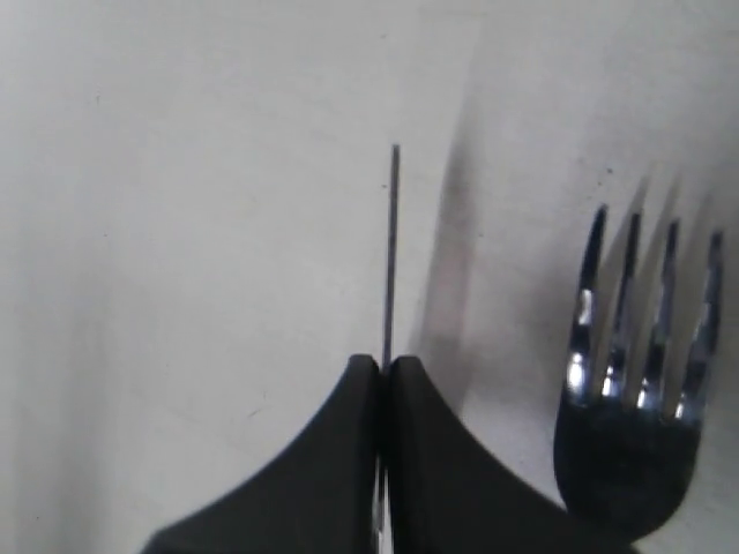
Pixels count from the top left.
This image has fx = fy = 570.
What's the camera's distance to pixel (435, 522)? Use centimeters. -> 6.1 cm
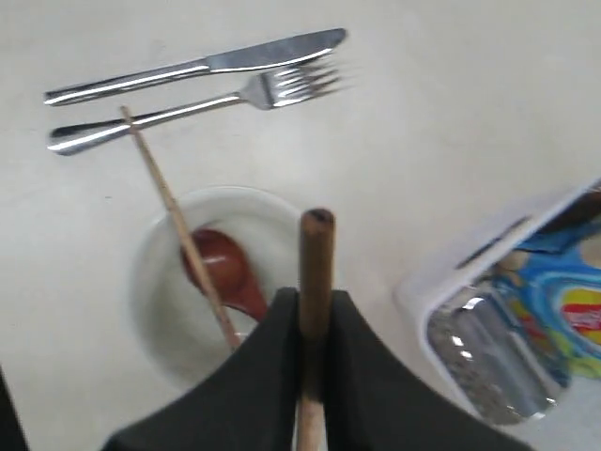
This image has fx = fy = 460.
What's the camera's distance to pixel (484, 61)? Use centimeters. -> 33.3 cm
